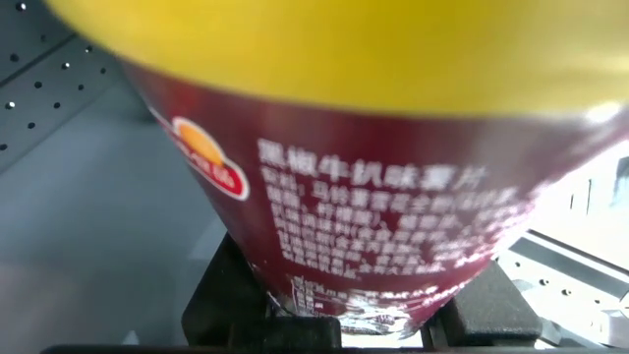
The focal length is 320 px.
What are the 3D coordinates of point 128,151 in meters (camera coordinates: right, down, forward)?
(-0.156, -0.024, 0.272)

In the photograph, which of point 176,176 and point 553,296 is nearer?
point 176,176

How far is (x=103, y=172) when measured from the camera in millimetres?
262

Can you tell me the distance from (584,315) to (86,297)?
504 millimetres

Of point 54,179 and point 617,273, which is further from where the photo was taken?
point 617,273

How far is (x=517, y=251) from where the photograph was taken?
0.397 metres

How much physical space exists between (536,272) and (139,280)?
43.3 centimetres

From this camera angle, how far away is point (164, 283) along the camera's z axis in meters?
0.226

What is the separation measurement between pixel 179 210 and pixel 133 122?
100 millimetres

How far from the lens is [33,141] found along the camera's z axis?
26.3cm

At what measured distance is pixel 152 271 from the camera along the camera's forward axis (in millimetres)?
229

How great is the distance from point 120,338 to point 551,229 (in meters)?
0.459

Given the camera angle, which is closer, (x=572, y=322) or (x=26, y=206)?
(x=26, y=206)

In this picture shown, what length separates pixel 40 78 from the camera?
24.6 cm

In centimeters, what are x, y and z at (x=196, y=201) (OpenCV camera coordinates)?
(-9.3, 1.6, 25.8)

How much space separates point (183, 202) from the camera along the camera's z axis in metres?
0.256

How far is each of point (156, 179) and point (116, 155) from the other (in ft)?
0.140

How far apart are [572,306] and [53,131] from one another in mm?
573

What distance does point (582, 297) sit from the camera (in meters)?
0.384

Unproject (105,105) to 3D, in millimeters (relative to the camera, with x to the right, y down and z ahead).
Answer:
(-188, -68, 293)

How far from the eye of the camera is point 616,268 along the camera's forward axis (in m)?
0.387
